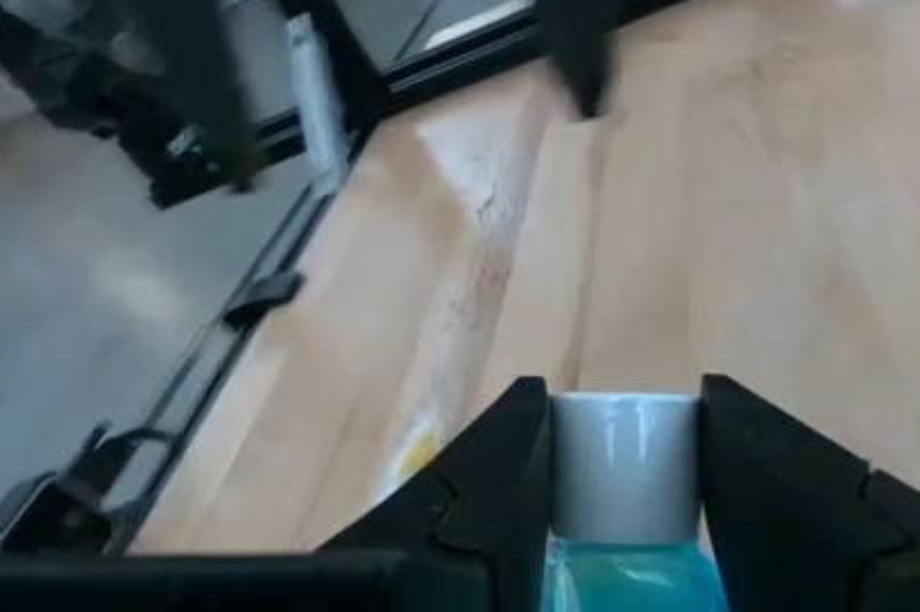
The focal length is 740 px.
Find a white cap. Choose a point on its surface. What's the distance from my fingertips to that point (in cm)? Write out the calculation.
Where the fingertips would meet: at (620, 405), depth ≈ 10.9 cm
White cap: at (626, 461), depth ≈ 9.3 cm
Ahead = object depth - fingertip depth = 9.3 - 10.9 = -1.6 cm
Right of the fingertips ≈ -0.1 cm
Down from the fingertips ≈ 0.4 cm
Straight-line distance = √(ahead² + right² + down²) = √((-1.6)² + (-0.1)² + 0.4²) = 1.7 cm
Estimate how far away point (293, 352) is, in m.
0.417
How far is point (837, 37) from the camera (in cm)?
41.1
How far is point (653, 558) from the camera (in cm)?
9.2
